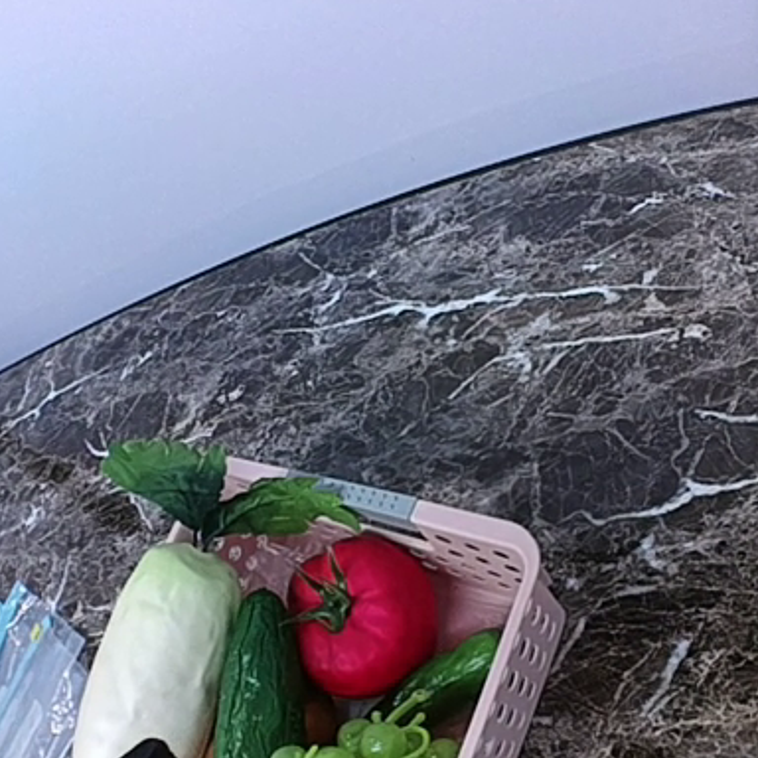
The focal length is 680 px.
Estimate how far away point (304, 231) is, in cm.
60.6
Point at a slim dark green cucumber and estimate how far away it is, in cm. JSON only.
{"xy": [453, 678], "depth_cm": 29.2}
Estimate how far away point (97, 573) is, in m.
0.486
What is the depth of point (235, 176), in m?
0.563
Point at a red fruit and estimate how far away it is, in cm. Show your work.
Position in the image: (360, 599)
Opposite edges: (345, 539), (384, 690)
Apparent size = √((384 − 345)² + (690 − 539)²) = 156 px
Actual size ≈ 7.4 cm
Depth = focal length × actual size / apparent size = 680 × 7.4 / 156 = 32.3 cm
